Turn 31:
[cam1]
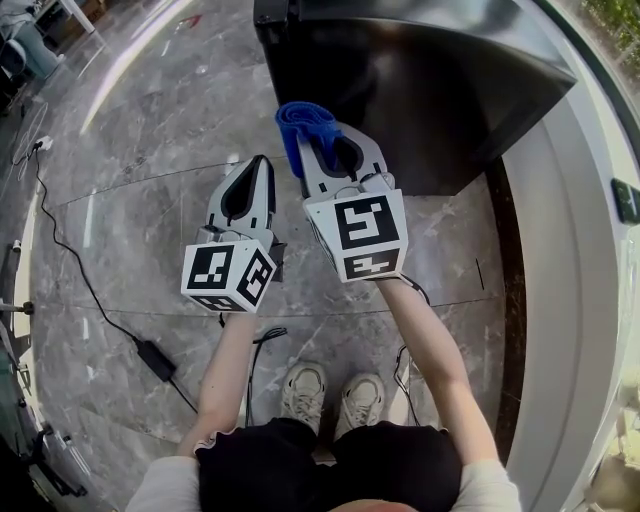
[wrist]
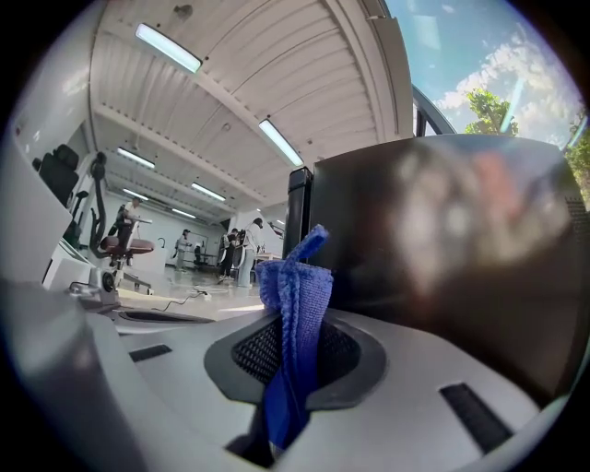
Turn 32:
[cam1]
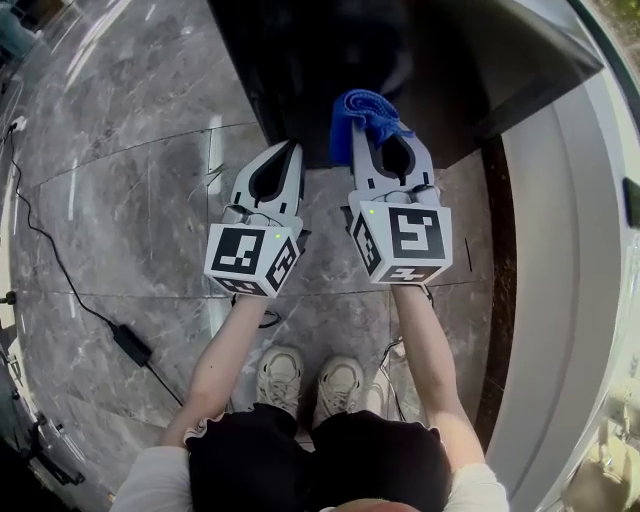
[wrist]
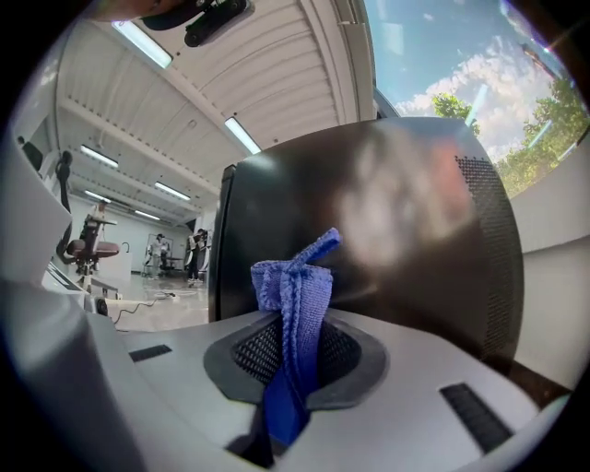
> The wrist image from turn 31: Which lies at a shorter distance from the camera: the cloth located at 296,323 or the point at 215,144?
the cloth located at 296,323
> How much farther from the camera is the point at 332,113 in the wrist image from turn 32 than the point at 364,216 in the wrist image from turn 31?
193.9 cm
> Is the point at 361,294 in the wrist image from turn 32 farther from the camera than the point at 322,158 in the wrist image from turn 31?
no
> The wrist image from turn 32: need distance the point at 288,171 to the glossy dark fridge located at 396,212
11.8 cm
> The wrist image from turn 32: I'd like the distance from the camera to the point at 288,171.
14.9 cm
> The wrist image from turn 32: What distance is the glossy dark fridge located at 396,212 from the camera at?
9.8 cm
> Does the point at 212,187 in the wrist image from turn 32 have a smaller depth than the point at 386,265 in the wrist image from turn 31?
no
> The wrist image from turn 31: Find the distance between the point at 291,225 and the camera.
14.0 cm
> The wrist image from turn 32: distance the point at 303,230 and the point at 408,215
9.0 cm
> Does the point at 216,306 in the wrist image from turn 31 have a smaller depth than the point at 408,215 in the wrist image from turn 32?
no
